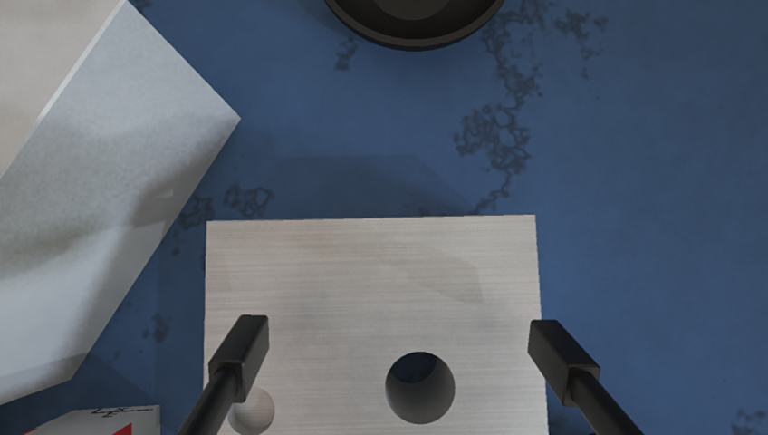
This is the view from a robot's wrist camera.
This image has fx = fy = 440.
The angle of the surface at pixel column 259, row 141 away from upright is 90°.
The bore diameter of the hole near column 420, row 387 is 0.026 metres.
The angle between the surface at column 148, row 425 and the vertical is 0°.
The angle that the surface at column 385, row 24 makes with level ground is 28°.
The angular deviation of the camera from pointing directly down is 6°.
